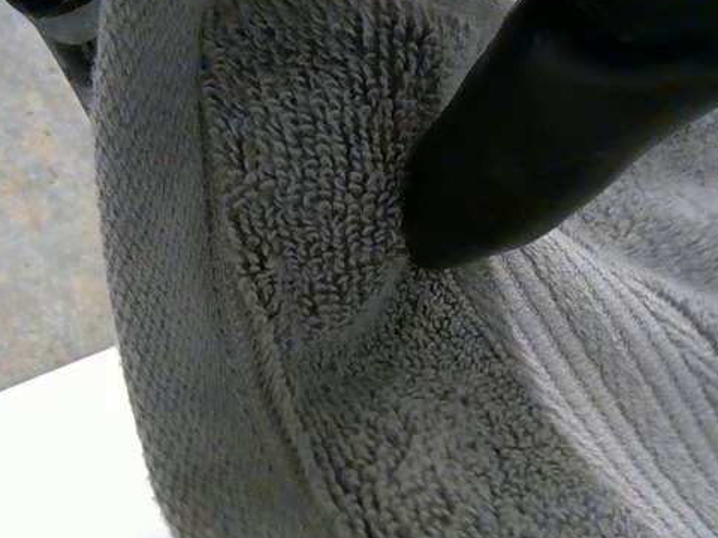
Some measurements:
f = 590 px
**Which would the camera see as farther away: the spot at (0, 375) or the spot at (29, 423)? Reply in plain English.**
Looks like the spot at (0, 375).

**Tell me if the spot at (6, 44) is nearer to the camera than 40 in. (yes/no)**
Yes.

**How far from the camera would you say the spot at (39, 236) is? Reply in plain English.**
Maybe 21.0 in.

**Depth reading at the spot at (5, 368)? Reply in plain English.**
Roughly 20.9 in from the viewpoint.

